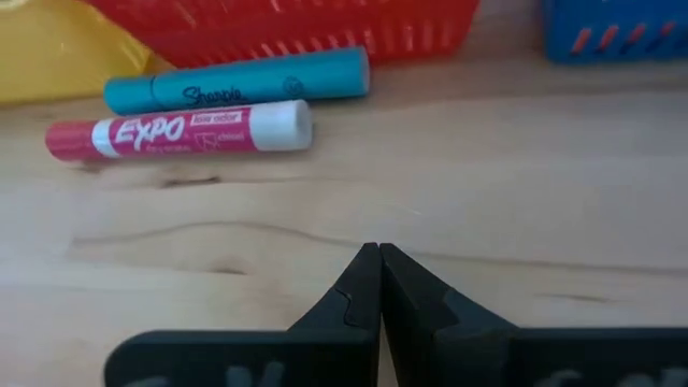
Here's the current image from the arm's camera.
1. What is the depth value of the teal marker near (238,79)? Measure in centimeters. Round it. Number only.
13
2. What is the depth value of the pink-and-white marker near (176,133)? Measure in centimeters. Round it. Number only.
13
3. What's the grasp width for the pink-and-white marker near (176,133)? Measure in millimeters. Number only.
15
